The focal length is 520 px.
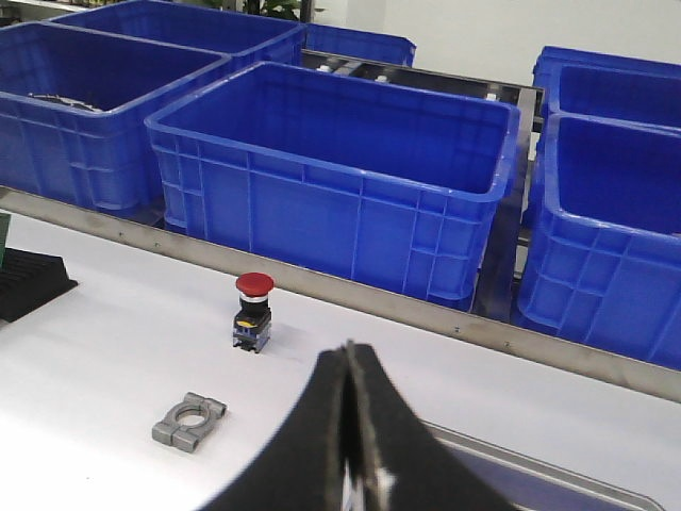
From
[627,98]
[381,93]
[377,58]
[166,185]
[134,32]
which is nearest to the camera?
[166,185]

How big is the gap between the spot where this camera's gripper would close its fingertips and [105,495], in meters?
0.341

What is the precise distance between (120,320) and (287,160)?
0.797 ft

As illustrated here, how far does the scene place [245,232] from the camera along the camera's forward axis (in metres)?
0.633

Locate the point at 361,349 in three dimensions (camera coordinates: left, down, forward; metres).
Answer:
(-0.004, 0.022, 0.111)

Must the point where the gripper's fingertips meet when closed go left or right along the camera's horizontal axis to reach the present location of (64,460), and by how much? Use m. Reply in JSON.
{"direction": "left", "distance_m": 0.211}

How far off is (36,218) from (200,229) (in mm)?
258

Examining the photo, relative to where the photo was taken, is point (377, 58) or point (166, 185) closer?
point (166, 185)

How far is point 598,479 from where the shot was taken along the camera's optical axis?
17.01 inches

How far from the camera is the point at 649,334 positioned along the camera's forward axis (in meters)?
0.517

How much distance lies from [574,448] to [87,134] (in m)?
0.629

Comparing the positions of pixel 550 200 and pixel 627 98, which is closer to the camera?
pixel 550 200

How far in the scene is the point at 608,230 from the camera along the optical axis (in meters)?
0.473

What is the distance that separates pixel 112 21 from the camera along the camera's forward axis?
1092 mm

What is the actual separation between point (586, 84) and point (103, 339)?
0.872 meters

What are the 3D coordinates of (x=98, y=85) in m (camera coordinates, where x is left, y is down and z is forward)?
(0.459, -0.296, 0.980)

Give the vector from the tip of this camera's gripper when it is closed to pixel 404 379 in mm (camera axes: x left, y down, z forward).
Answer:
(-59, 102, 401)

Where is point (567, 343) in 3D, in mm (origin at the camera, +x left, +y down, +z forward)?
(-230, 102, 541)

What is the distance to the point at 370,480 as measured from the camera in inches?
2.74

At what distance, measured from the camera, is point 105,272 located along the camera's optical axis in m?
0.628

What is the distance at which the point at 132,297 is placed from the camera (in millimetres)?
588

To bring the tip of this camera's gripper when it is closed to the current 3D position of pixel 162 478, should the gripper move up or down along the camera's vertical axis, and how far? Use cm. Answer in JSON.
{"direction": "down", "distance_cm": 14.2}

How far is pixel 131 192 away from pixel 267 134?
248mm

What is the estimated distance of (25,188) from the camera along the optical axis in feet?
2.417

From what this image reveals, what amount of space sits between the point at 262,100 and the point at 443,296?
448 millimetres

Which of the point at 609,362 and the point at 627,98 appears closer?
the point at 609,362

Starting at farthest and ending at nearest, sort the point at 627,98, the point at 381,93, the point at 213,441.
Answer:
the point at 627,98, the point at 381,93, the point at 213,441
